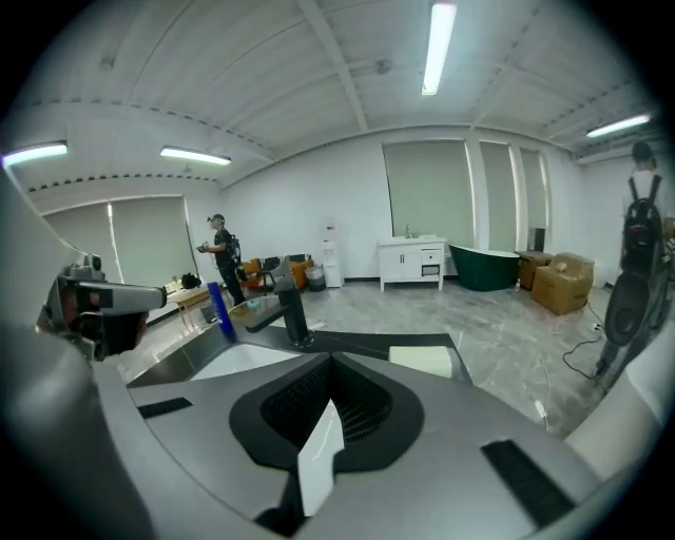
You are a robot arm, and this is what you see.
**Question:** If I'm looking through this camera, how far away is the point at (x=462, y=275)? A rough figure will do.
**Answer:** 205 centimeters

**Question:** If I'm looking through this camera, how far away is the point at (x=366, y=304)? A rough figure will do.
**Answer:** 215 centimeters

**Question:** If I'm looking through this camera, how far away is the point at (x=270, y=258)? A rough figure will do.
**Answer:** 344 centimeters

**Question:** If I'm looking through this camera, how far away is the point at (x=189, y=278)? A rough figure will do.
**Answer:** 281 centimeters

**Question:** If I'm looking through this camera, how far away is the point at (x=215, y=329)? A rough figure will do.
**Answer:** 50 centimeters

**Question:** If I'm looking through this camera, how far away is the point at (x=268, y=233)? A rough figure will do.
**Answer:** 335 centimeters

